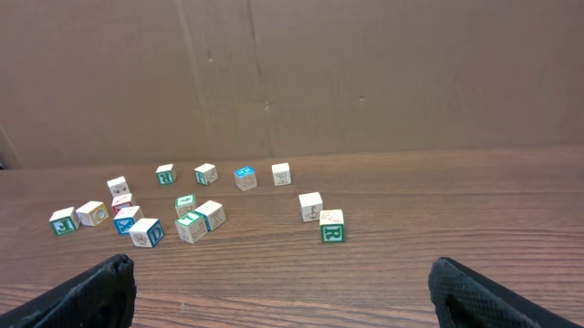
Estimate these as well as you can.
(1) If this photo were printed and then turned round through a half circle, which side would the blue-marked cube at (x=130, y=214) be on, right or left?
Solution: right
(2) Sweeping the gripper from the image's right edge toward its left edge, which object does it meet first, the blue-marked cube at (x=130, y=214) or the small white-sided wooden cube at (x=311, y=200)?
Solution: the small white-sided wooden cube
